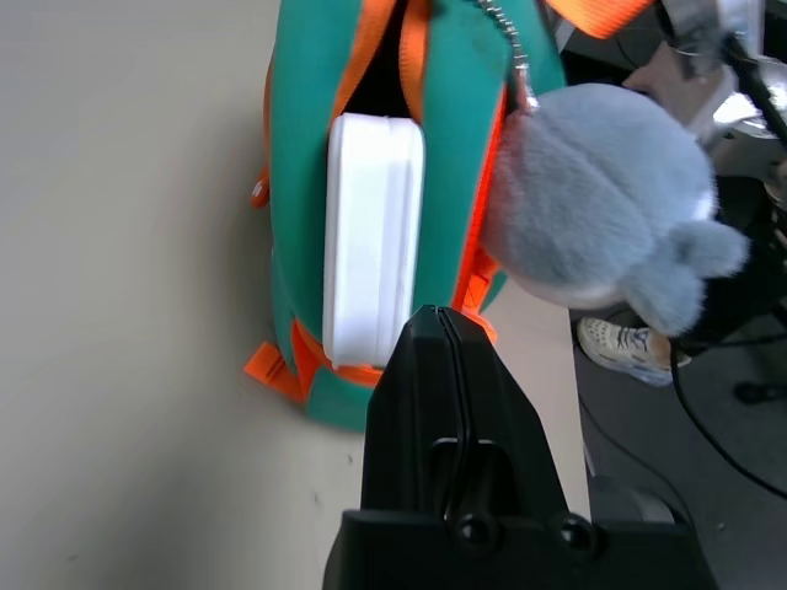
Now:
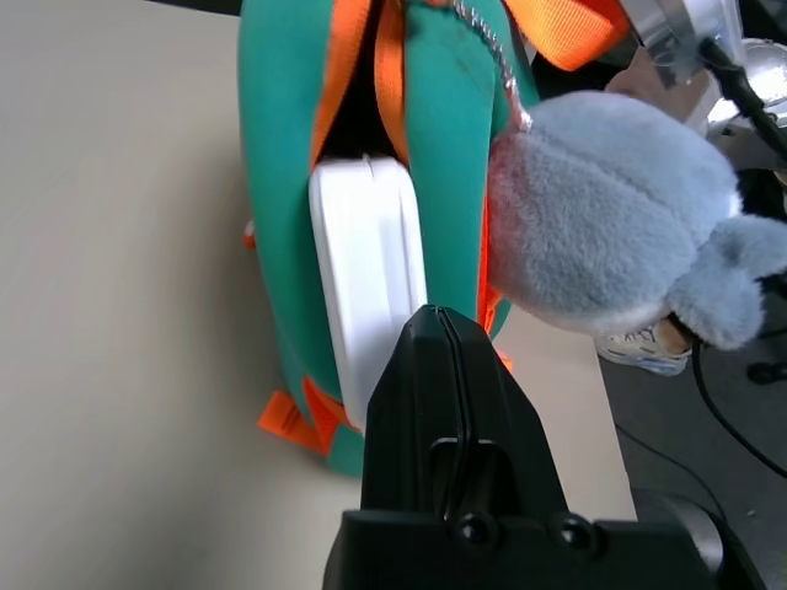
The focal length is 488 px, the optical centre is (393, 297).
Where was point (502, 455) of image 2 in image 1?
on the gripper
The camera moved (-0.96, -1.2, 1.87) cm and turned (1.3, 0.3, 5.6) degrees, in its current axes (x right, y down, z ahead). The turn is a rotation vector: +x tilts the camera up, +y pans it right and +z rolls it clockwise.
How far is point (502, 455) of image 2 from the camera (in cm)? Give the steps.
Match in image 1: it moves with the camera, so can't triangulate
Estimated depth ≈ 8.0 cm
